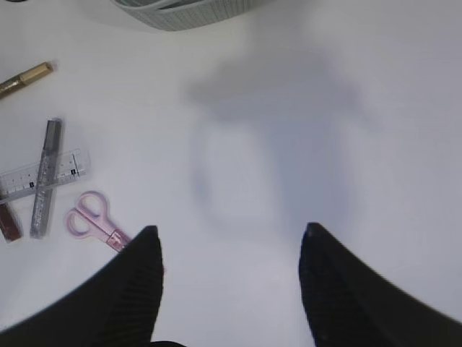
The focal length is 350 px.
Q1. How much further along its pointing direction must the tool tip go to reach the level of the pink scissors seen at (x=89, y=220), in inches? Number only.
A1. 9

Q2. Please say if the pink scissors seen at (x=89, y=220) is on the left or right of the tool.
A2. left

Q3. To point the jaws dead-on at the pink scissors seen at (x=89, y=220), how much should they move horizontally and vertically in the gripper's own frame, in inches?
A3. 6 left and 6 down

